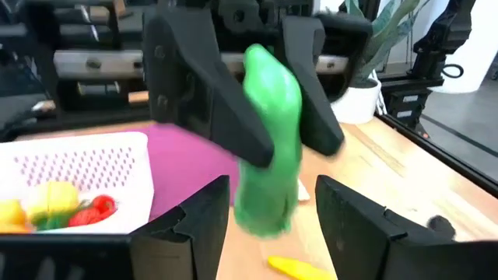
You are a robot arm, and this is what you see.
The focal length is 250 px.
<question>Does the left side of the frame lie nearer to the lemon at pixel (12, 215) than the right side does?</question>
<answer>yes</answer>
<question>Which side edge, left or right, would the lemon leave the frame through if it took the shortest horizontal path out?</question>
<answer>left</answer>
